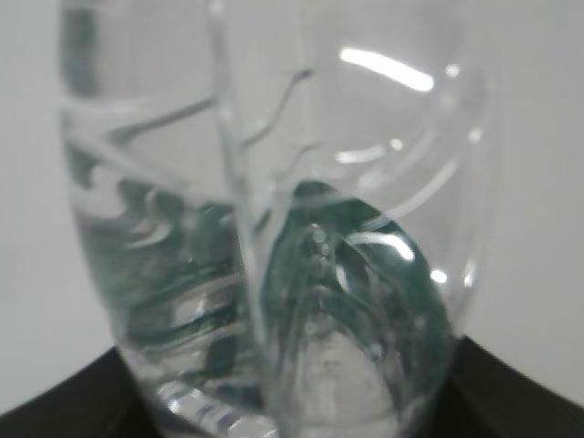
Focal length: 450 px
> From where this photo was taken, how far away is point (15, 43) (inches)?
11.7 inches
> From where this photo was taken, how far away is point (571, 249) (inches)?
8.9 inches
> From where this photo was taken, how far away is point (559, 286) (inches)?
8.9 inches
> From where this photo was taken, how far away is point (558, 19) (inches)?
9.4 inches
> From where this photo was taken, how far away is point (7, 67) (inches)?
11.4 inches
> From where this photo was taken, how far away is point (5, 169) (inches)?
11.1 inches
